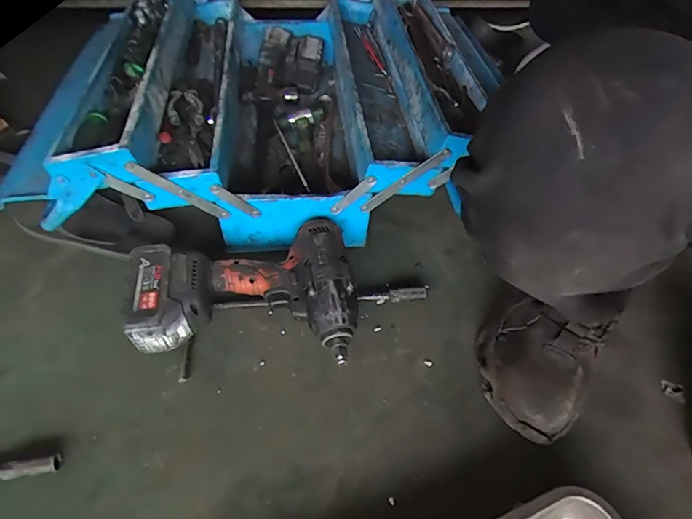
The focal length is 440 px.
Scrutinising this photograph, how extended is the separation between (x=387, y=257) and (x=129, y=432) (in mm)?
381

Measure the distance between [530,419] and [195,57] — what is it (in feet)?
2.484

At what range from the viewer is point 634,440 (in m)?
0.503

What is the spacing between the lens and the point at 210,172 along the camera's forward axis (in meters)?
0.513

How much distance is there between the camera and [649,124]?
0.168 m

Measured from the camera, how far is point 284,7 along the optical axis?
901 mm

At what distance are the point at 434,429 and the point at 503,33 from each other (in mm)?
922

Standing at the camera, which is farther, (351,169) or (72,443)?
(351,169)

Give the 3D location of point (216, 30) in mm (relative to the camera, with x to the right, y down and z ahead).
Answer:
(-243, -431, 810)

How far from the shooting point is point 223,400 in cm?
50.1

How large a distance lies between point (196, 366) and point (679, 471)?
0.533 metres

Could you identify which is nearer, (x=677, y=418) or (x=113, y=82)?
(x=677, y=418)

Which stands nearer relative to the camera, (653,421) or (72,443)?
(72,443)

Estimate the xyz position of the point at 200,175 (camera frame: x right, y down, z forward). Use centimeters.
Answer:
(-17.1, -9.9, 51.4)

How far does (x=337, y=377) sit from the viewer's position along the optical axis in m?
0.527

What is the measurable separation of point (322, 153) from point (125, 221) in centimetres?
33.1

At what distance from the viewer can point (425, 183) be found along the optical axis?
567mm

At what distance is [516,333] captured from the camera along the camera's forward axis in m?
0.522

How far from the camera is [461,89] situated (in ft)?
2.234

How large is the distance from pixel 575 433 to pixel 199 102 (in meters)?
0.615

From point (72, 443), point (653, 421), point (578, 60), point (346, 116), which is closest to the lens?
point (578, 60)

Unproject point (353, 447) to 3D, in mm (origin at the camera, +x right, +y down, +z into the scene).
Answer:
(7, 197, 478)

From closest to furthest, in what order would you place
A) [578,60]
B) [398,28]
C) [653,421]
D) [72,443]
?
[578,60] → [72,443] → [653,421] → [398,28]
